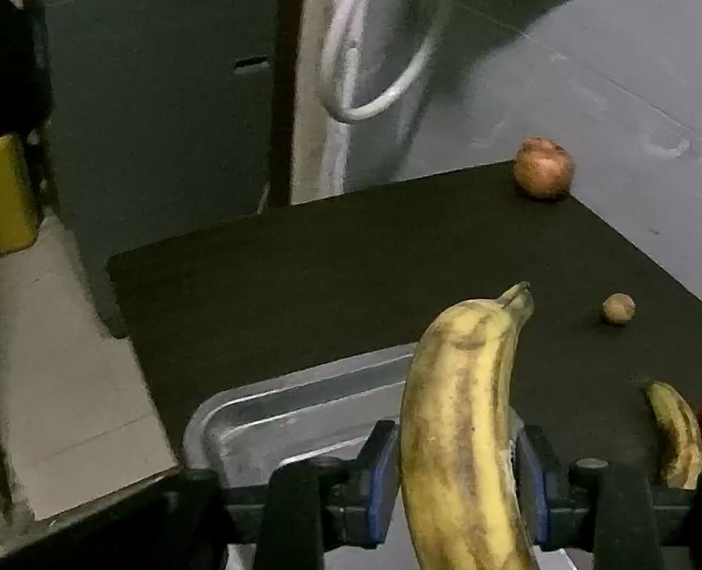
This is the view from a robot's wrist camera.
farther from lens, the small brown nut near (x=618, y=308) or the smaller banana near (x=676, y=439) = The small brown nut
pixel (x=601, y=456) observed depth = 368 millimetres
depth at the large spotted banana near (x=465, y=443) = 144 millimetres
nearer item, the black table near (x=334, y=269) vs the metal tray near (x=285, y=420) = The metal tray
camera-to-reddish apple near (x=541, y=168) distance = 574 millimetres
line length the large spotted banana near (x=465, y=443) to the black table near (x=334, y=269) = 356 millimetres
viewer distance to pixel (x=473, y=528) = 136 millimetres
